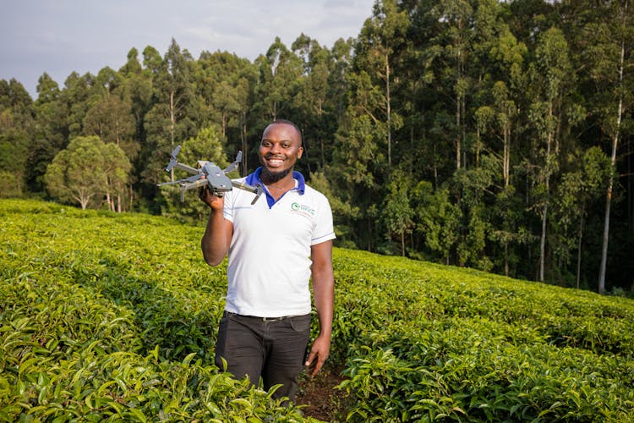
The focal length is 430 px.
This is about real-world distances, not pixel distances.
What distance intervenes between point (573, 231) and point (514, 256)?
10.2ft

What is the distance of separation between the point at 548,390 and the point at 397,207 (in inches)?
819

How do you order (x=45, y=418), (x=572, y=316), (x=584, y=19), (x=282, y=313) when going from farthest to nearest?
(x=584, y=19)
(x=572, y=316)
(x=282, y=313)
(x=45, y=418)

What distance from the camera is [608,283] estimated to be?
825 inches

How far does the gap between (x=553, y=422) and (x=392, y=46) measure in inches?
1013

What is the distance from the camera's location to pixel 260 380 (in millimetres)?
2412

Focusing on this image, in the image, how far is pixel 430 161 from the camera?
24.3 m

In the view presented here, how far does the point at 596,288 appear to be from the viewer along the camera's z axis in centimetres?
2030

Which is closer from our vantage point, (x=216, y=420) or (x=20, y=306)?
(x=216, y=420)

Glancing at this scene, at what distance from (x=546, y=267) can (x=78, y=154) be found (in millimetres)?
34093

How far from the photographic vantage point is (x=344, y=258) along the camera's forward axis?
10.3 meters

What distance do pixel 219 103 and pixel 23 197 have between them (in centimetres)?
2159

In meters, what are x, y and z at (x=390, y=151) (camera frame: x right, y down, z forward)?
(4.40, -3.54, 25.58)

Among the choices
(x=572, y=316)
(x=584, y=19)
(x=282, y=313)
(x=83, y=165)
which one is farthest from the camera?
(x=83, y=165)

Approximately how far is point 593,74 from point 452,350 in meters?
18.1

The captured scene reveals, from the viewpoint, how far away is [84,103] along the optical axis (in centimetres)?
4888

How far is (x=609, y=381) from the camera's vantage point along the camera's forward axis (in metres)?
2.90

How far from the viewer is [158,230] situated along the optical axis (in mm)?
10961

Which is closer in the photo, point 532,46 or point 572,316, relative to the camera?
point 572,316

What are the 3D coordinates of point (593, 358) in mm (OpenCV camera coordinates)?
(2407, 1275, 3742)

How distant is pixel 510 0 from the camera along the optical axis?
2380cm

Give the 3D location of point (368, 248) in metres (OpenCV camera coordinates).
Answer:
(3.20, 2.27, 26.52)

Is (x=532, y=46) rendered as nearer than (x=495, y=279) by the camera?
No
